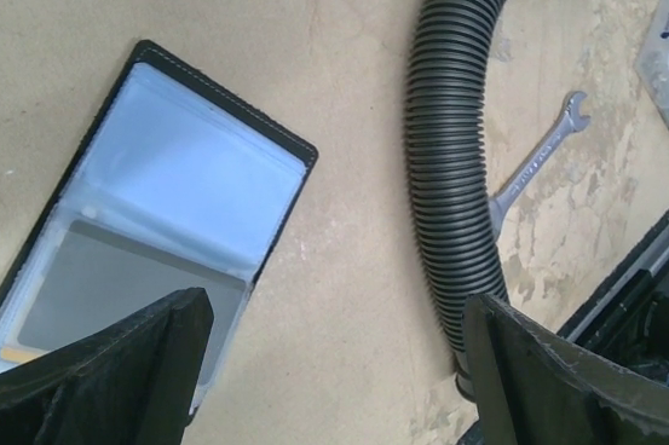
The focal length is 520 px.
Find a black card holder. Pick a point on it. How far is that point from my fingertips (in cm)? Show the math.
Where the fingertips would meet: at (335, 301), depth ≈ 14.8 cm
Black card holder: at (168, 208), depth ≈ 24.0 cm
Ahead = object depth − fingertip depth = 24.0 − 14.8 = 9.2 cm
Right of the fingertips ≈ -8.1 cm
Down from the fingertips ≈ -2.8 cm
Straight-line distance = √(ahead² + right² + down²) = √(9.2² + (-8.1)² + (-2.8)²) = 12.6 cm
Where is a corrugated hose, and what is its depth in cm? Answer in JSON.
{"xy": [447, 163], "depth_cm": 30.8}
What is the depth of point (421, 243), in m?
0.331
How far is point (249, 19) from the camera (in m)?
0.263
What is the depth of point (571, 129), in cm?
43.0
